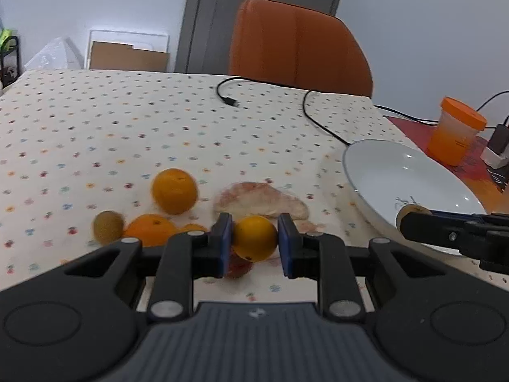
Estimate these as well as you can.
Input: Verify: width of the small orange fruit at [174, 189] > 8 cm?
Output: no
